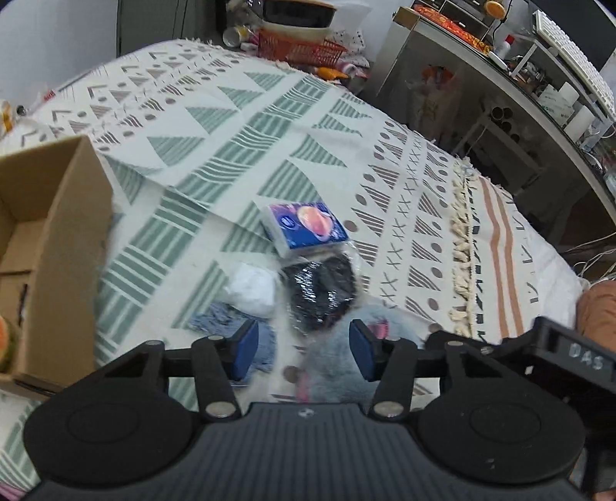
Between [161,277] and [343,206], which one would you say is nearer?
[161,277]

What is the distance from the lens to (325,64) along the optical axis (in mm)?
552

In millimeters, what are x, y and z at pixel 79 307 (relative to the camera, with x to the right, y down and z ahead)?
(-158, 35, 153)

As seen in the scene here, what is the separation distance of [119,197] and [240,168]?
0.141 m

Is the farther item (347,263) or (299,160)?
(299,160)

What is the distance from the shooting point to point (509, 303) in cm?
32.7

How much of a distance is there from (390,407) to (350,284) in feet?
0.614

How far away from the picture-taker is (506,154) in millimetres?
803

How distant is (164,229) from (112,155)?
14.6 centimetres

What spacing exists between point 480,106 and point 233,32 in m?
0.739

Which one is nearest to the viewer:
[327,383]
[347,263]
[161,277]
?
[327,383]

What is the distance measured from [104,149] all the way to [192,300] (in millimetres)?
241

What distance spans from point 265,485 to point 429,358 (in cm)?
7.0

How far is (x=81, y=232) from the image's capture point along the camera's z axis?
16.6 centimetres

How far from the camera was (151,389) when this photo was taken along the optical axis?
0.061m

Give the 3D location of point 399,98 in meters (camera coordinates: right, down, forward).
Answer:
(0.308, -0.518, 0.802)

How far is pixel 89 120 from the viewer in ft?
0.991

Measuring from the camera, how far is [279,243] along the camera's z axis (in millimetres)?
247

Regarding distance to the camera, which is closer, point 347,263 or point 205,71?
point 347,263

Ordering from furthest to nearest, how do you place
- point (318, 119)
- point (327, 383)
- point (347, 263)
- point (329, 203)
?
1. point (318, 119)
2. point (329, 203)
3. point (347, 263)
4. point (327, 383)

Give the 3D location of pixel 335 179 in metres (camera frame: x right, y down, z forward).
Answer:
(0.037, -0.095, 0.341)

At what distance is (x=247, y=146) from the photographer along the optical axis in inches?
13.34

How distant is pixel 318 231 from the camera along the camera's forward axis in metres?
0.260
